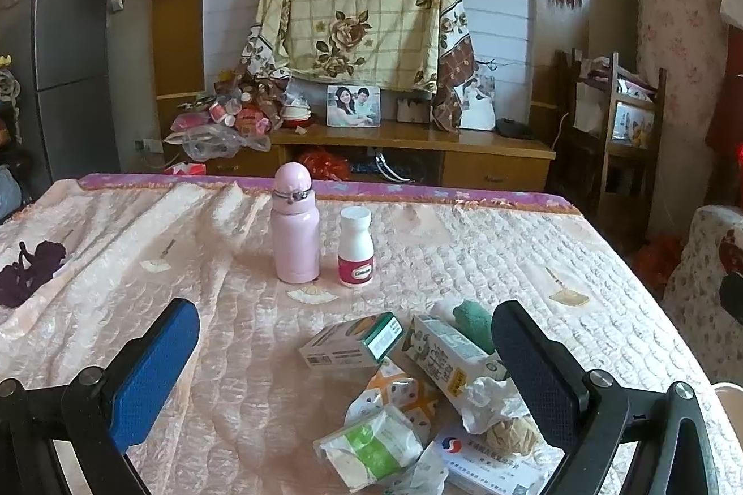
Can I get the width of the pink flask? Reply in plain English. The real-world width of the pink flask is close to 6 cm.
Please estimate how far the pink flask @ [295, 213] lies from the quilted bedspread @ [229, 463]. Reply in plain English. The 3D distance between the pink flask @ [295, 213] and the quilted bedspread @ [229, 463] comes to 30 cm.
